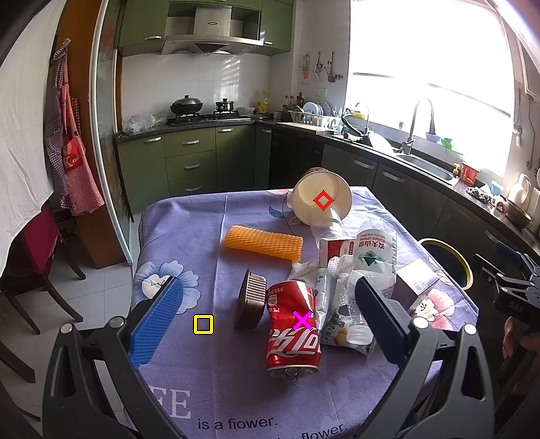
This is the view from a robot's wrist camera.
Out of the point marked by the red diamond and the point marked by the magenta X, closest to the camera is the point marked by the magenta X.
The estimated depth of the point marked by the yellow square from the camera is 25.2 cm.
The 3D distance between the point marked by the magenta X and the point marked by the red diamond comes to 31.0 cm.
